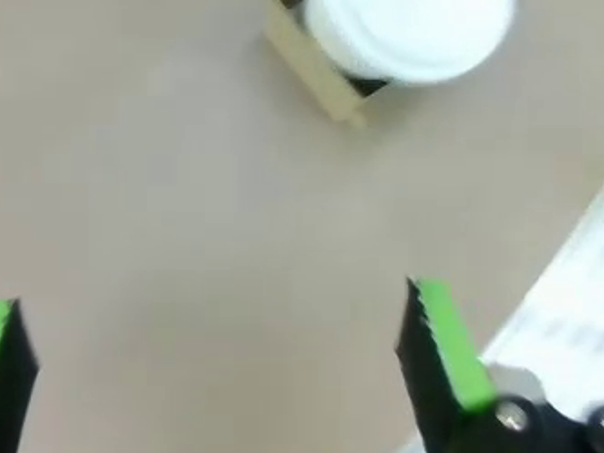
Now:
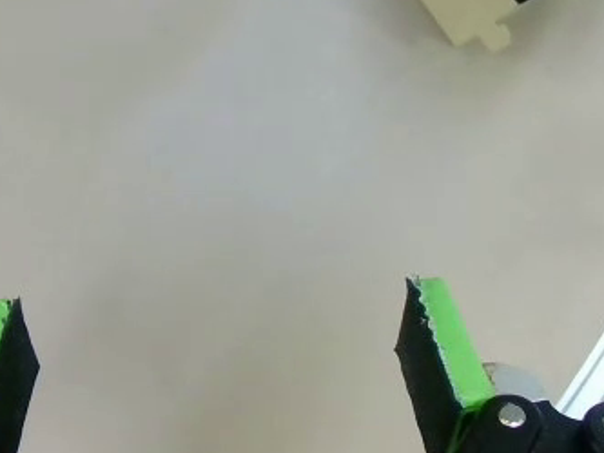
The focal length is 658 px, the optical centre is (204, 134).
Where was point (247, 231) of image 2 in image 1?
[128, 265]
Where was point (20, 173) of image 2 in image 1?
out of view
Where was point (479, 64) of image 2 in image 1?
[350, 139]
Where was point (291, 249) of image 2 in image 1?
[163, 284]
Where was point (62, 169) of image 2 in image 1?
out of view
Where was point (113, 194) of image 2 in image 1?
[22, 223]
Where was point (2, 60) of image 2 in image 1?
out of view
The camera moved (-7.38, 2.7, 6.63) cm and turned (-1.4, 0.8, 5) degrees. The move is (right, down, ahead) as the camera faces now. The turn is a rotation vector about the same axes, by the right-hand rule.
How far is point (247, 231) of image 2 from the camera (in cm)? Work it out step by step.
Same point in image 1: (128, 265)
Lens distortion: small
Corrected for the turn = (128, 265) rotated by (1.4, -0.8, -5) degrees = (130, 255)
Parallax in x = 130 − 247 = -117 px
Pixels from centre = 130 − 204 = -74 px
Depth = (focal length × move right − pixels from centre × move ahead) / parallax = (658 × (-7.38) − (-74) × 6.63) / (-117) = (-4856.04 − (-490.62)) / (-117) = -4365.42 / (-117) = 37.3 cm
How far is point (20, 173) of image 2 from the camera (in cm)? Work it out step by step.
Same point in image 1: out of view, so can't triangulate
Estimated depth ≈ 37.0 cm
